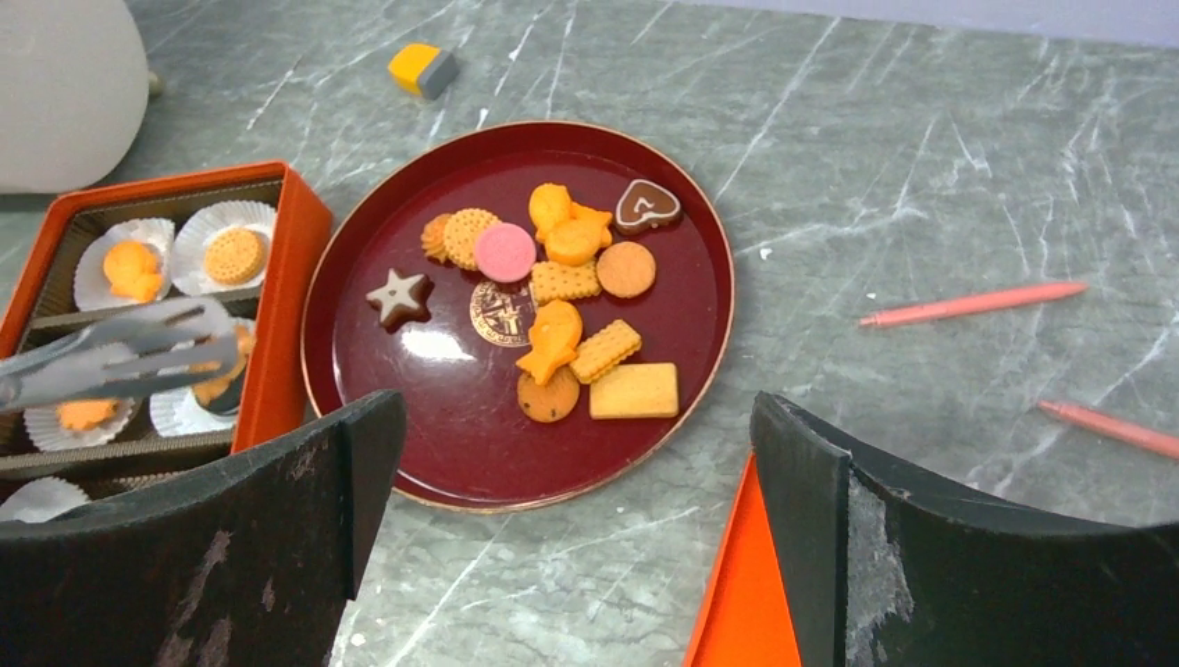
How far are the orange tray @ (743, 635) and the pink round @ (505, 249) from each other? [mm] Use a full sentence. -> The orange tray @ (743, 635) and the pink round @ (505, 249) are 289 millimetres apart.
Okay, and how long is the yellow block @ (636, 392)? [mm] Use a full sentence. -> The longest visible dimension of the yellow block @ (636, 392) is 54 millimetres.
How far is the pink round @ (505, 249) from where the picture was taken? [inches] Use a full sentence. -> The distance between the lens and the pink round @ (505, 249) is 17.2 inches.
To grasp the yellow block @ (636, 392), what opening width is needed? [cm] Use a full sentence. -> Side to side, the width of the yellow block @ (636, 392) is about 3.4 centimetres.
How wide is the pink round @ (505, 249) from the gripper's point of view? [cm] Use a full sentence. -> Measured across, the pink round @ (505, 249) comes to 4.4 centimetres.
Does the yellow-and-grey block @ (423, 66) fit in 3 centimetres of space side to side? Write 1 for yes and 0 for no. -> 0
